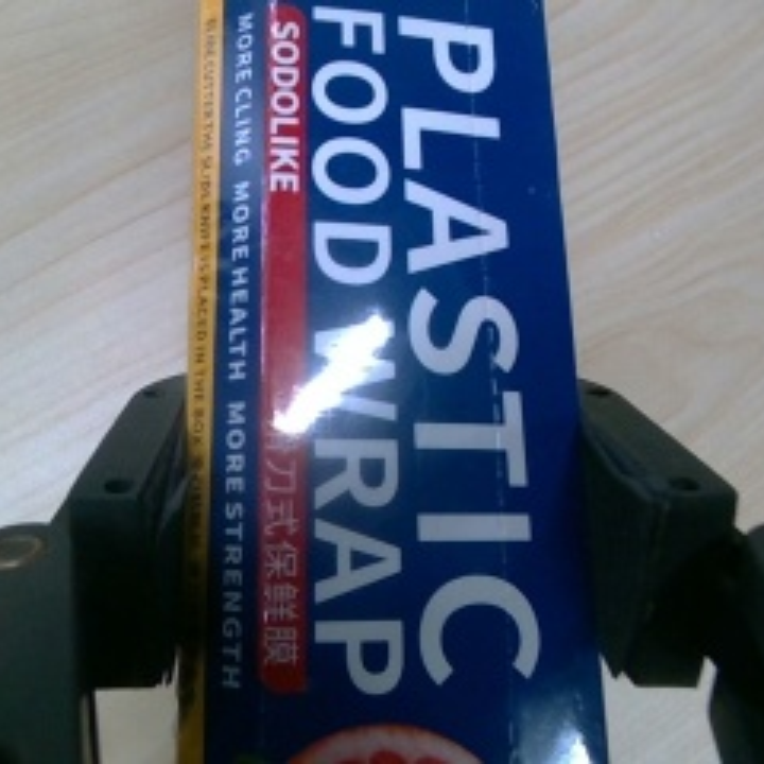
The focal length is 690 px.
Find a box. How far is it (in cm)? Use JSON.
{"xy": [393, 644], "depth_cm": 7.9}
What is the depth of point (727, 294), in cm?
20.9
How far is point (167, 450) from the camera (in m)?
0.082
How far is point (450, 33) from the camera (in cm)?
10.3
